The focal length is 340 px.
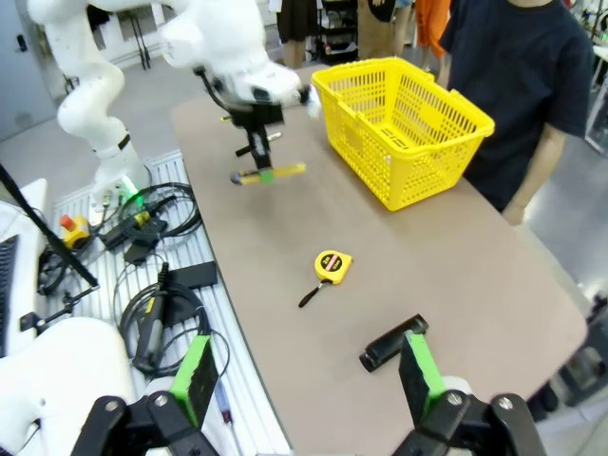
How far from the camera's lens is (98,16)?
289.1cm

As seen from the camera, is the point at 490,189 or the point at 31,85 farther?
the point at 31,85

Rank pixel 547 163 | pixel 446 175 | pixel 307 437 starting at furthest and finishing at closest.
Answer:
pixel 547 163, pixel 446 175, pixel 307 437

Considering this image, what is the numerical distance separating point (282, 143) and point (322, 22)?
2730 millimetres

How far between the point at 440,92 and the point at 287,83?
399mm

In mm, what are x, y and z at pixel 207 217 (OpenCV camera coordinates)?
(-209, -40, 723)

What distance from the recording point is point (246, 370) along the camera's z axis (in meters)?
0.655

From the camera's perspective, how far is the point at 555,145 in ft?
2.242

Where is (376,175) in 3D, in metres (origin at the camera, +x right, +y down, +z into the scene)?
(0.144, -0.120, 0.669)

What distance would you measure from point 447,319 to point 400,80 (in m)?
0.588

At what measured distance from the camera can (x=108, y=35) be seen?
3145 mm

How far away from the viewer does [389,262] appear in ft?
2.065

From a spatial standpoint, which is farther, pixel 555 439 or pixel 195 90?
pixel 195 90

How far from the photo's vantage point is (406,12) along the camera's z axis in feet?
7.459

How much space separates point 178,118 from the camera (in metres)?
0.993

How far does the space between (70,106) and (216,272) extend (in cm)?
55.7

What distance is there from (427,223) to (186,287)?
555 mm

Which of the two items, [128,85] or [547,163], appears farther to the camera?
[128,85]

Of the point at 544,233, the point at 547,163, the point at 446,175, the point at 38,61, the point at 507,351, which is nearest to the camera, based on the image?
the point at 507,351

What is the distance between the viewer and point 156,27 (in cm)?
337.2

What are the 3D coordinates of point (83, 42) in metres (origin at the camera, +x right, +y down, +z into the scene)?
(-0.504, -0.440, 0.577)

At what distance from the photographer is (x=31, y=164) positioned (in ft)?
8.264

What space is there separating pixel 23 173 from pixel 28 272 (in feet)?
8.649
